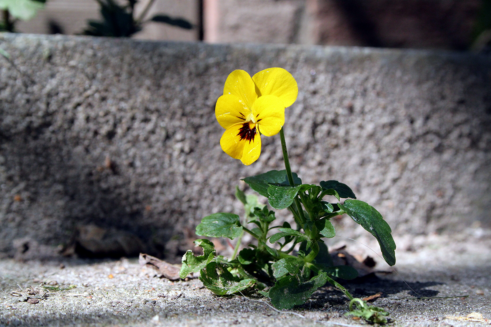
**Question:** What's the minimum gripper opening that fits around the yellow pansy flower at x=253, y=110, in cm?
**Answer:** 2.9 cm

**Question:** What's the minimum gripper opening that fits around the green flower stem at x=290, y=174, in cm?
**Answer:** 0.2 cm

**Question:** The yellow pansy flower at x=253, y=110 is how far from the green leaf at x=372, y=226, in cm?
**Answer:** 7.0 cm

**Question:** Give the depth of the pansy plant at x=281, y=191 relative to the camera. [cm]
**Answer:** 19.9 cm

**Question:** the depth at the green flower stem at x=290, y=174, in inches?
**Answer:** 8.2 in

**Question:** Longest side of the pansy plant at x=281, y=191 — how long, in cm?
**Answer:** 10.4 cm

